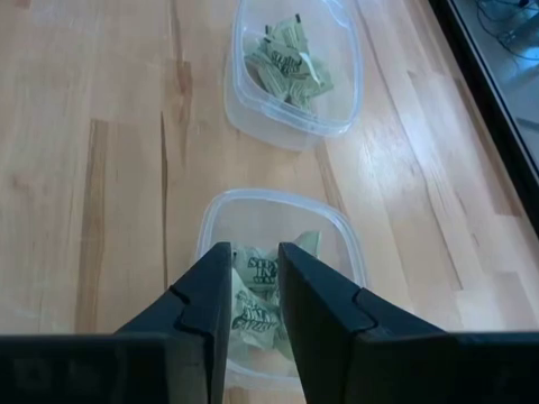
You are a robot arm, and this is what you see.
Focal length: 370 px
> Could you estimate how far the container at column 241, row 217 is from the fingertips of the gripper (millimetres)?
Measured from the fingertips, the container at column 241, row 217 is 73 millimetres away.
